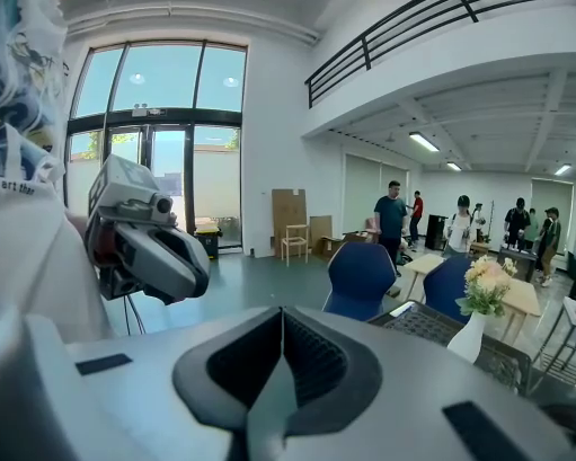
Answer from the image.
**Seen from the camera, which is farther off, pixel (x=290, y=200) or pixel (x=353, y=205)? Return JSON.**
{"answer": "pixel (x=353, y=205)"}

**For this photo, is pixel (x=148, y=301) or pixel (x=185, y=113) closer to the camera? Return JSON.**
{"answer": "pixel (x=148, y=301)"}

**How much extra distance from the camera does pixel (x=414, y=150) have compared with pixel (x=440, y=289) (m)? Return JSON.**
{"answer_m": 3.18}

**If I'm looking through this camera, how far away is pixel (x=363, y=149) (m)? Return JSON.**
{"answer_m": 4.09}

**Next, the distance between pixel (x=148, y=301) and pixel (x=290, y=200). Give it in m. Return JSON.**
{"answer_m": 2.77}

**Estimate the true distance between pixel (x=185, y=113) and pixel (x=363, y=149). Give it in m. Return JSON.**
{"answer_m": 4.23}

